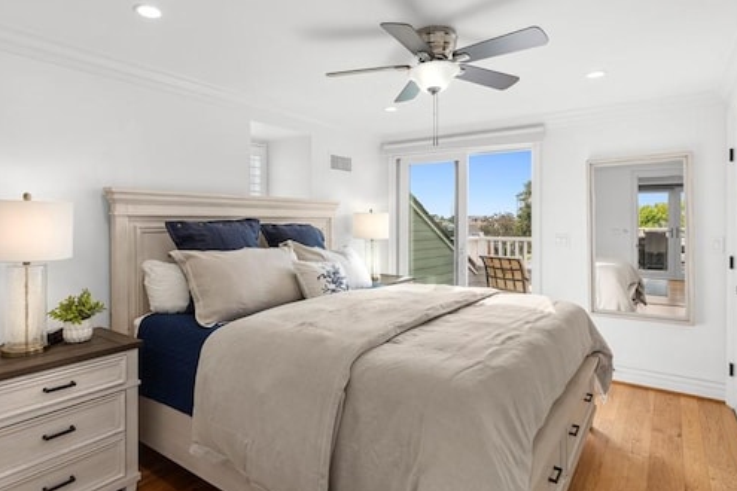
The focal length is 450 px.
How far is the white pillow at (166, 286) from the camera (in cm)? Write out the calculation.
Edges: (165, 260), (165, 313)
Actual size ≈ 31.0 cm
Size in pixels = 313 - 260 = 53 px
Distance from the camera = focal length × actual size / size in pixels = 450 × 31.0 / 53 = 263.2 cm
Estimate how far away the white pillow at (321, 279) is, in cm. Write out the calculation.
Edges: (296, 278), (346, 278)
Actual size ≈ 31.5 cm
Size in pixels = 346 - 296 = 50 px
Distance from the camera = focal length × actual size / size in pixels = 450 × 31.5 / 50 = 283.5 cm
